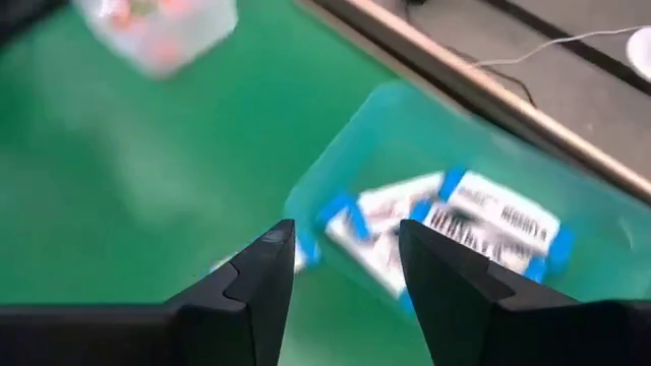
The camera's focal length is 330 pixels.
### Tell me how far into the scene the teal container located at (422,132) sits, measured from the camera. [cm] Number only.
25.6

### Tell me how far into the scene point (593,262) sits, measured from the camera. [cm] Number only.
21.2

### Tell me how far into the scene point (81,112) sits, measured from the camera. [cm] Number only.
33.3

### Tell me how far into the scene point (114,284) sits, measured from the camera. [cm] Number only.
26.4

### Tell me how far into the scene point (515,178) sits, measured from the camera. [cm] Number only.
22.8

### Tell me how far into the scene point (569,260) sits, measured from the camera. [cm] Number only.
22.3

